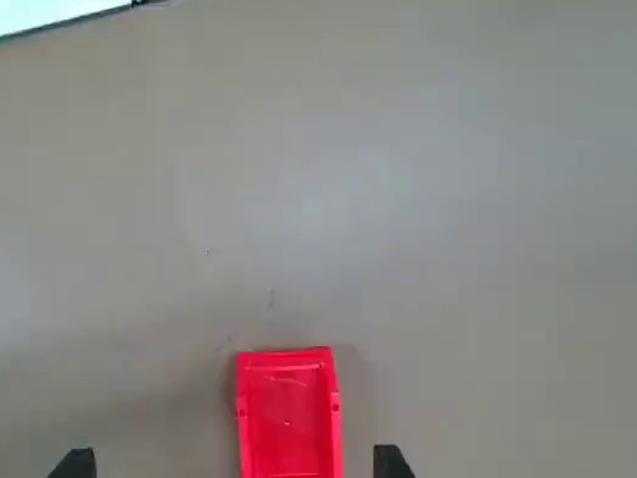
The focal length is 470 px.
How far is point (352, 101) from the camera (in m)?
0.556
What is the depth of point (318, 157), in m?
0.561
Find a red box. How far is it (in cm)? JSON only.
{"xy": [290, 431], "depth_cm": 57.1}
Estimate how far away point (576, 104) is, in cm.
54.8
